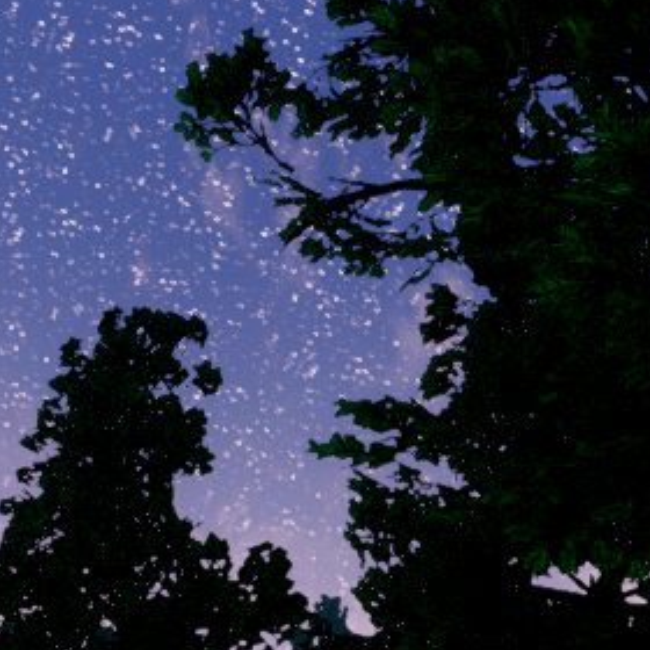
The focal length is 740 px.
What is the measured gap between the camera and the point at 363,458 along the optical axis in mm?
6675

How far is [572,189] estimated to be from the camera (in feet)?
29.2

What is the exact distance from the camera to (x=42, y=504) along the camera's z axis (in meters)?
36.2

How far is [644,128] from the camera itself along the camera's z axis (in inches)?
168

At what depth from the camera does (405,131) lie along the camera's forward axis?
8340mm

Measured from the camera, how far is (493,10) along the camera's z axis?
18.1 ft

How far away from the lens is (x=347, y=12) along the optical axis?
12075mm

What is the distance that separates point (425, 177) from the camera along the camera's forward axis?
879 cm
